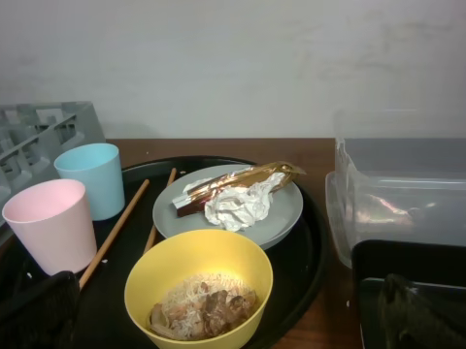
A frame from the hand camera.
Input: From the wrist camera's view, which side of the gold-brown wrapper faces toward the gripper: left or right?
Output: right
Input: If I drag the light blue cup at (95,174) straight toward the gold-brown wrapper, which way does it move in the image, right or left?
Output: right
